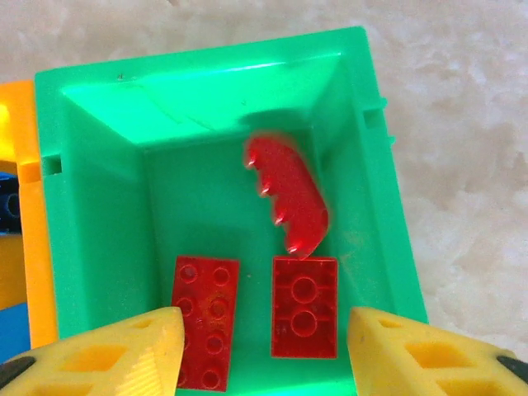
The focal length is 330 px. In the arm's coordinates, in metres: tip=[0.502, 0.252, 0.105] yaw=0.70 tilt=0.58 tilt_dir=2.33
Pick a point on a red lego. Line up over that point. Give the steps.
Red lego: at (305, 285)
Going straight down, the gripper lands at: (270, 290)
Gap right in the picture ~ 0.017 m
Gap up in the picture ~ 0.004 m
Picture right, in the arm's axes = (cos(yaw), sin(yaw)) = (cos(0.70), sin(0.70)) = (0.765, 0.644)
Picture up, in the arm's axes = (-sin(yaw), cos(yaw)) = (-0.644, 0.765)
Move = gap right * picture right + gap up * picture up = 0.017 * (0.765, 0.644) + 0.004 * (-0.644, 0.765) = (0.010, 0.014) m
New position = tip + move = (0.502, 0.252) + (0.010, 0.014) = (0.512, 0.266) m
Length of the move = sqrt(0.010**2 + 0.014**2) = 0.017 m
Lined up already (within 0.02 m)? 0.017 < 0.02, so yes
